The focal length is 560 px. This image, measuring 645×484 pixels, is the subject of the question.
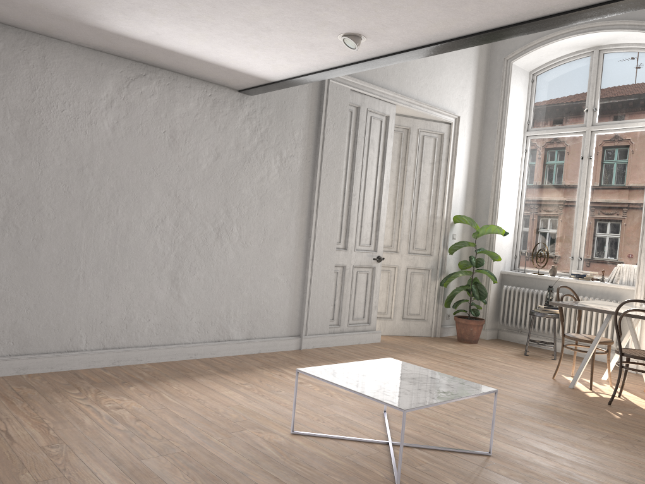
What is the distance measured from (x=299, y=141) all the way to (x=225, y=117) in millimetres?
878

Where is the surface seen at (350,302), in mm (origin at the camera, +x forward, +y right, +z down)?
(6346, 322, 684)

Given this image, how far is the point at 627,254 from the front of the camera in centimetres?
678

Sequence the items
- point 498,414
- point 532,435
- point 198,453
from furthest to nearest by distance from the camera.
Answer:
point 498,414
point 532,435
point 198,453

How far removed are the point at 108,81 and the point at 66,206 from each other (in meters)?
1.03

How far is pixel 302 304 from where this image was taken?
5847 millimetres

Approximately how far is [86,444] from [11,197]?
1.98 metres

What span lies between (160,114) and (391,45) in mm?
2097

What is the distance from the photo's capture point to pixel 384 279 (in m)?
7.15

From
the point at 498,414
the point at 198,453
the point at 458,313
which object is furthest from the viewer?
the point at 458,313

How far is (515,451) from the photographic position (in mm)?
3403

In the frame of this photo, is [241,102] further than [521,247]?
No

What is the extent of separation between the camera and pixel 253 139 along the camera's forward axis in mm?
5302

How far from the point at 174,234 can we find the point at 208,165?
697 mm

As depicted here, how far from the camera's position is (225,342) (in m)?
5.23

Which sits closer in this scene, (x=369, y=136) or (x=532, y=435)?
(x=532, y=435)

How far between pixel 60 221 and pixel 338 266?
2.97 metres

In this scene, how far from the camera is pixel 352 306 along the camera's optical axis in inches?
252

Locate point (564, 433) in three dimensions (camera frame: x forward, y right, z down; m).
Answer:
(3.83, 1.66, 1.31)

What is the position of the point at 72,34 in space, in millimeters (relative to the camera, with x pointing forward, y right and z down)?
(3963, -1764, -1463)

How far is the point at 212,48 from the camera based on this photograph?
3.99 m

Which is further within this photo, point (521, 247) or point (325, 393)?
point (521, 247)

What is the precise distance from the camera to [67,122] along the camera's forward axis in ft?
13.8
